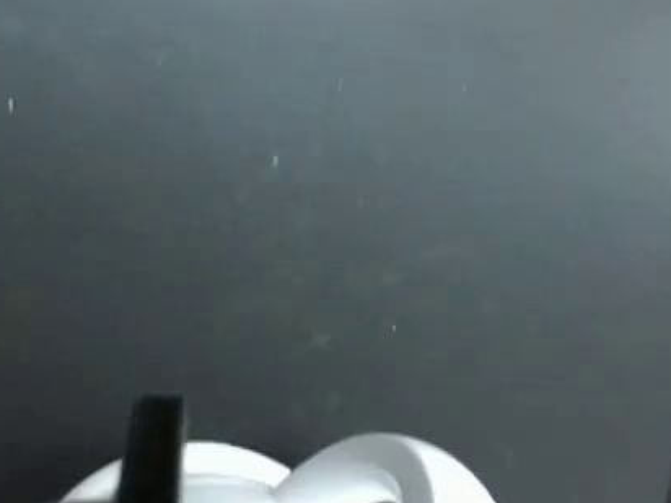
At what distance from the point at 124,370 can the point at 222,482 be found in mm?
57

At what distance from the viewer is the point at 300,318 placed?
46.5 cm

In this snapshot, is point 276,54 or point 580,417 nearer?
point 276,54

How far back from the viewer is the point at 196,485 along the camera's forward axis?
0.432m

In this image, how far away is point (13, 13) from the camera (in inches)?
16.44

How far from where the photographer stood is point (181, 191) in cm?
44.4

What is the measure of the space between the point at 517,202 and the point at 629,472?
0.130 m

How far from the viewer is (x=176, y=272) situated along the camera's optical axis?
1.474 feet

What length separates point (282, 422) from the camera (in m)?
0.472

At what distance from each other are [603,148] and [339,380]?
0.137 metres

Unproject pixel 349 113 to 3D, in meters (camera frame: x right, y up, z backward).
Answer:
(0.004, 0.052, -0.455)

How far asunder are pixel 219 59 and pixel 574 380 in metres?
0.196

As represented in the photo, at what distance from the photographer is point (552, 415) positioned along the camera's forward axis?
50.1 cm

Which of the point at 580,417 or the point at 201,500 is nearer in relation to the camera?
the point at 201,500

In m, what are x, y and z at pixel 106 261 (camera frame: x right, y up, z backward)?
(-0.086, -0.004, -0.442)

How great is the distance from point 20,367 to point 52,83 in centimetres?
10.6

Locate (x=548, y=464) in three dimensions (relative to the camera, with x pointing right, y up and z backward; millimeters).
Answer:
(88, -90, -505)

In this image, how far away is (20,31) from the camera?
1.374 ft

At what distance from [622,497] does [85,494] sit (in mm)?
229

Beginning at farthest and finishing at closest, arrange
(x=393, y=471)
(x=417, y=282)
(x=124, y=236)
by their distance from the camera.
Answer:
(x=417, y=282), (x=124, y=236), (x=393, y=471)

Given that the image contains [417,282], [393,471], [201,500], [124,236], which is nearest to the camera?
[393,471]

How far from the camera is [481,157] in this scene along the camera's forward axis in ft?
1.547
